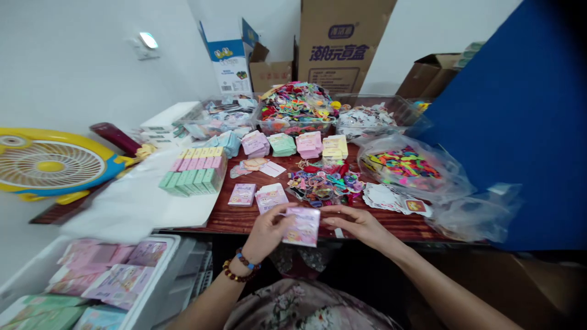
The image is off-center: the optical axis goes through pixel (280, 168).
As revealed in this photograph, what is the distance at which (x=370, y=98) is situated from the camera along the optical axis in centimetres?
85.3

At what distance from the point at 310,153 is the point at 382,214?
1.056 ft

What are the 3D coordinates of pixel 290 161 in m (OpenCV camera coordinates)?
(0.039, -0.036, 0.560)

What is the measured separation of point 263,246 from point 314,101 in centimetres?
64.6

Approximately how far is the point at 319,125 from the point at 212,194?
0.531 meters

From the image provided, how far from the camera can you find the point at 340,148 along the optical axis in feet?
1.712

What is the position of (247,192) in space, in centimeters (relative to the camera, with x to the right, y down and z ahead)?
(-10.0, 9.5, 43.9)

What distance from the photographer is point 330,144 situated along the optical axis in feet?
1.799

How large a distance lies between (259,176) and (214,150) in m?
0.201

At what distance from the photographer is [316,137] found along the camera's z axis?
54.9 cm

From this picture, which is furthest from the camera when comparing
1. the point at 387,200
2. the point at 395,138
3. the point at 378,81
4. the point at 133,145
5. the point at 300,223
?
the point at 378,81

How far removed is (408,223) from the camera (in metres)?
0.371

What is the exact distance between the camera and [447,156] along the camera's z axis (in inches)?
16.75

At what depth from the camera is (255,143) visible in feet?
1.844

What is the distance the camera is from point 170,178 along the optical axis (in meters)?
0.409

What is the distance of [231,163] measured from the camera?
581 millimetres

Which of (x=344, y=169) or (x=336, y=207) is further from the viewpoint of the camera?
(x=344, y=169)

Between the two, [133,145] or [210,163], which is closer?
[210,163]

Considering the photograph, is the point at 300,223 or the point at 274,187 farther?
the point at 274,187

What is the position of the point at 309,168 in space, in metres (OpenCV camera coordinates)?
(0.094, -0.001, 0.463)

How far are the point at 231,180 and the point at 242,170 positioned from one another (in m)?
0.064

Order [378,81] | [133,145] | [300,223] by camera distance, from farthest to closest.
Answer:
[378,81]
[133,145]
[300,223]

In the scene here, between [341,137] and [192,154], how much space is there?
550 mm
